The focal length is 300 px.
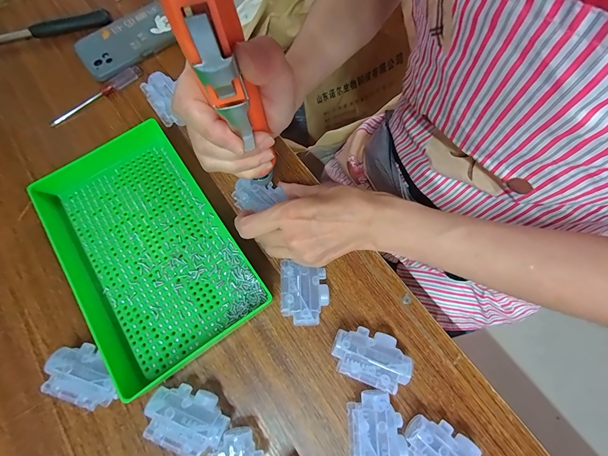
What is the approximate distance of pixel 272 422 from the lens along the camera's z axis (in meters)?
0.270

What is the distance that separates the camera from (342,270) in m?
0.315

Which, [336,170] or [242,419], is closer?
[242,419]

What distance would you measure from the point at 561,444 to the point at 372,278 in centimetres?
121.7

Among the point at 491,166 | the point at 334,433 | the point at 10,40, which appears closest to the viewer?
the point at 491,166

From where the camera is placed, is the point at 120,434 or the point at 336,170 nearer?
the point at 120,434

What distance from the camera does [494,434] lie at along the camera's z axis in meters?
0.263

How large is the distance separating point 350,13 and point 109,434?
0.445m

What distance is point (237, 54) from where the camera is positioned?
0.147 m

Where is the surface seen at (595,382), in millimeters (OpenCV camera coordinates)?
(1080, 575, 1101)

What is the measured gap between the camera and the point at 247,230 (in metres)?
0.261

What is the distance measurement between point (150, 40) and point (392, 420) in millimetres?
528

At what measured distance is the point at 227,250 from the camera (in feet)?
1.011

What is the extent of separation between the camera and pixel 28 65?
1.365ft

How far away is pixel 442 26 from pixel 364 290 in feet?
0.745

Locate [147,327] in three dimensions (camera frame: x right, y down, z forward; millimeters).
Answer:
(-152, 97, 288)

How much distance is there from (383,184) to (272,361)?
26.4cm

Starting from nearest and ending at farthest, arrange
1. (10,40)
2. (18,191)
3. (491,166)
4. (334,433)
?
(491,166), (334,433), (18,191), (10,40)

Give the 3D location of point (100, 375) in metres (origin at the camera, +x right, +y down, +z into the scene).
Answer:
(-0.182, 0.132, 0.265)

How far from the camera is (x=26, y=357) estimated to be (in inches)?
11.41

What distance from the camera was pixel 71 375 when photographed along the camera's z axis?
0.260 metres

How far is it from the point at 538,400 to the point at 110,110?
1.563m

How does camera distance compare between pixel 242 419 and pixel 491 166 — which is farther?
pixel 242 419
